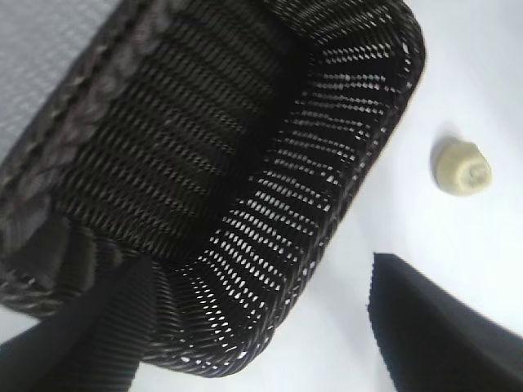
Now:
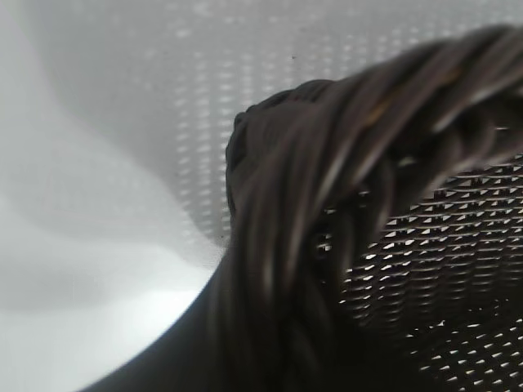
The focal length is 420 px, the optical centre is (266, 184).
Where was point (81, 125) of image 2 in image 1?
out of view
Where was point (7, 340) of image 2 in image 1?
out of view
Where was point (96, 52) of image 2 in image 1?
out of view
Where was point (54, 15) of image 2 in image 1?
out of view
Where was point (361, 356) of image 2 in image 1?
on the gripper
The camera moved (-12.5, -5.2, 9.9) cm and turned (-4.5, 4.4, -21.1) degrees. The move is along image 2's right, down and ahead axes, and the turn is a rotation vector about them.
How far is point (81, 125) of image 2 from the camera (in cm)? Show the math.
Match in image 1: out of view, so can't triangulate
Depth ≈ 16.8 cm
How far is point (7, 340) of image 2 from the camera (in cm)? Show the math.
Match in image 1: out of view, so can't triangulate
Depth ≈ 19.6 cm
